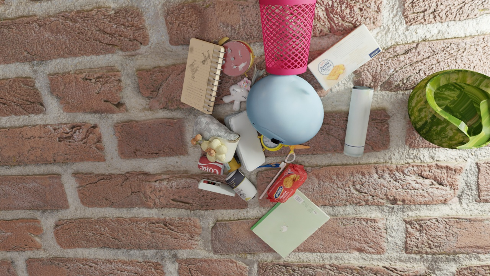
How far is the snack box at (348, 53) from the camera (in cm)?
111.2
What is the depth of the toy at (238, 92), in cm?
120.0
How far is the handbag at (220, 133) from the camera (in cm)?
116.6
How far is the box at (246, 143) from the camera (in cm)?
125.7
